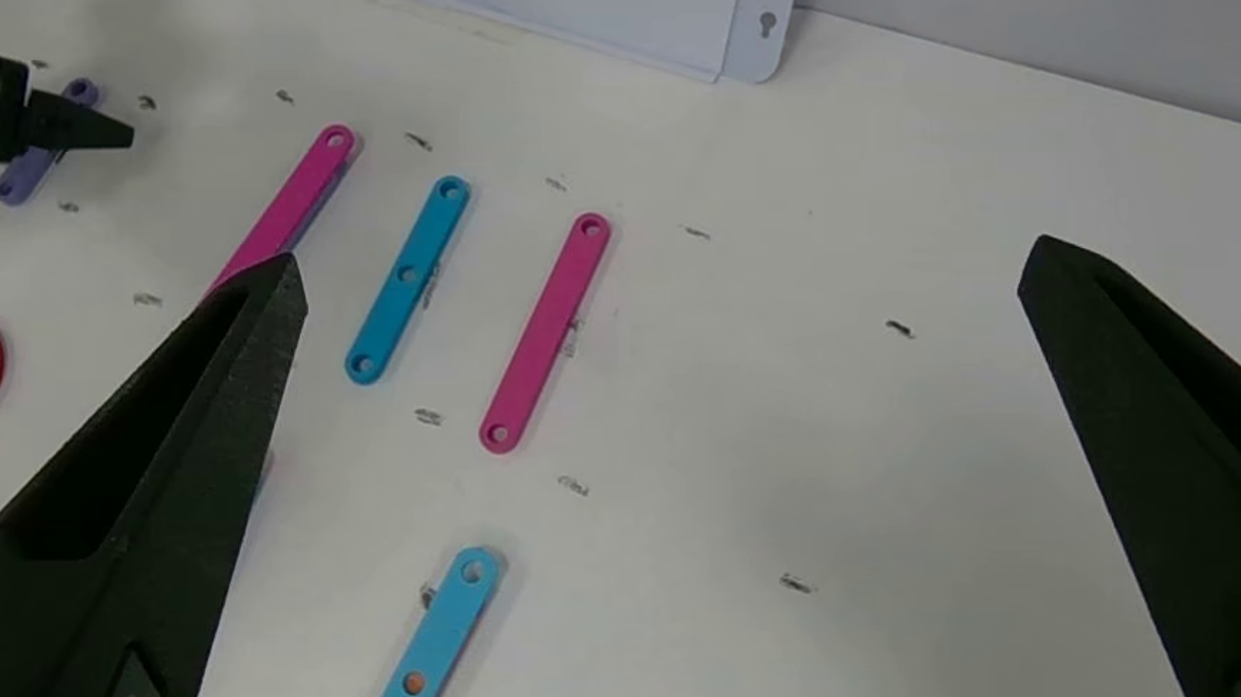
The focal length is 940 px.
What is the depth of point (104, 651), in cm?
7.9
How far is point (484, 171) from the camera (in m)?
0.495
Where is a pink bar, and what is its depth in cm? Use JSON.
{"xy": [274, 234], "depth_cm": 48.3}
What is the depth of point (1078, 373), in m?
0.119
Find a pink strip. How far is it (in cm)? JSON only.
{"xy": [543, 339], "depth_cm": 44.3}
